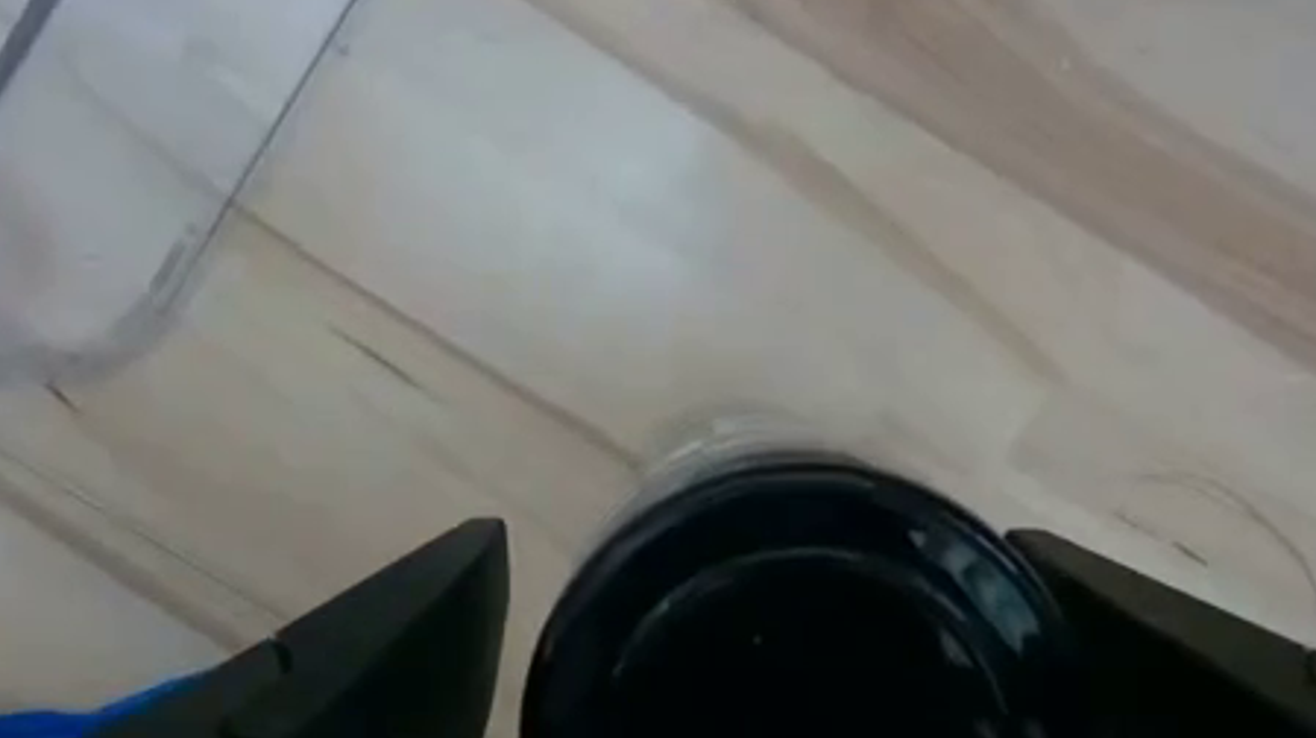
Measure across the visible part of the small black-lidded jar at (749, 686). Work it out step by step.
True span ≈ 4.6 cm
Edges: (529, 686), (1080, 686)
Span in pixels = 1080 − 529 = 551 px
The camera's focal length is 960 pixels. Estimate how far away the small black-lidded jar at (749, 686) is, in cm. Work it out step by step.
Distance = focal length × true span / span in pixels = 960 × 4.6 / 551 = 8.0 cm
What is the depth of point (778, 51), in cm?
17.5
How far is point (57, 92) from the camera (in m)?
0.179
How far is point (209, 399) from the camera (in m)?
0.180
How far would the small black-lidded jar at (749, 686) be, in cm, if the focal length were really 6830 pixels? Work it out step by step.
Distance = focal length × true span / span in pixels = 6830 × 4.6 / 551 = 57.0 cm
